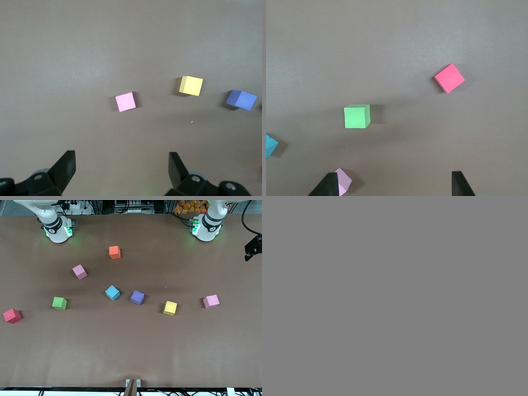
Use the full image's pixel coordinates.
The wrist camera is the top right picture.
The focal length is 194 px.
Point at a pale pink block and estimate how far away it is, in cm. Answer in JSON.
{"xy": [343, 181], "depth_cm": 59.3}
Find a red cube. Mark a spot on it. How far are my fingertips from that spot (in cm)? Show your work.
Where the fingertips would meet: at (395, 174), depth ≈ 16.4 cm
Red cube: at (449, 78), depth ≈ 52.3 cm
Ahead = object depth - fingertip depth = 52.3 - 16.4 = 35.9 cm
Right of the fingertips ≈ 12.3 cm
Down from the fingertips ≈ -13.0 cm
Straight-line distance = √(ahead² + right² + down²) = √(35.9² + 12.3² + (-13.0)²) = 40.1 cm
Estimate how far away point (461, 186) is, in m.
0.12
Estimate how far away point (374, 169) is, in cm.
63.4
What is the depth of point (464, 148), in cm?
61.4
